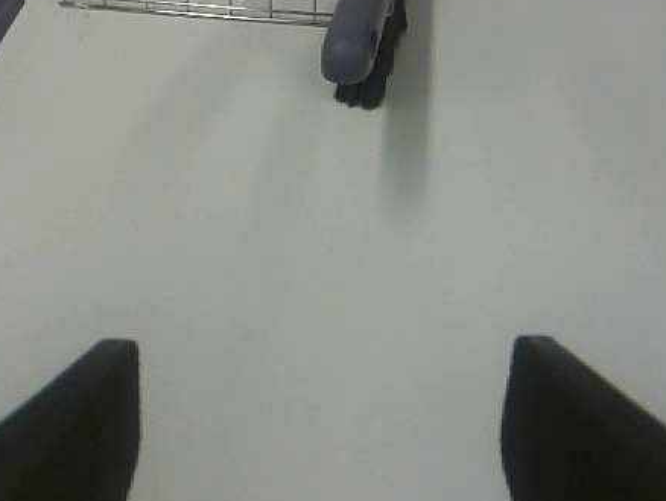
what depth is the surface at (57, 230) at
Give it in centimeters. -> ~48.0 centimeters
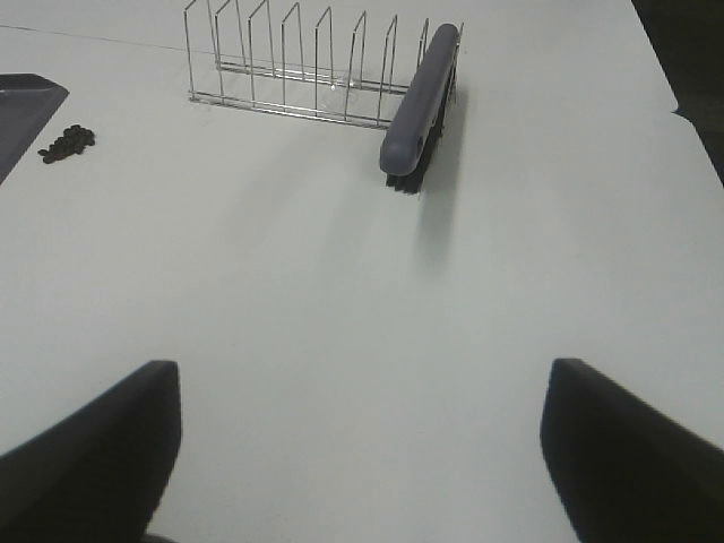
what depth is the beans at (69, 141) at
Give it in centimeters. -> ~58.8 centimeters
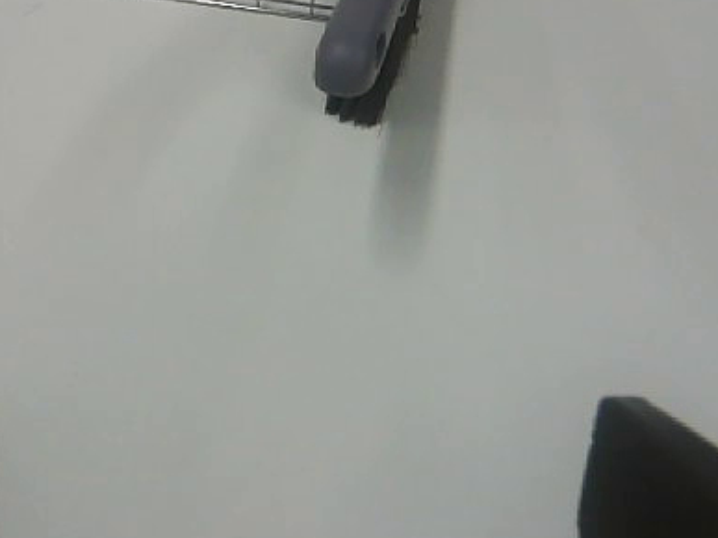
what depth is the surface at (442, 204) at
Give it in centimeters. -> ~52.9 centimeters
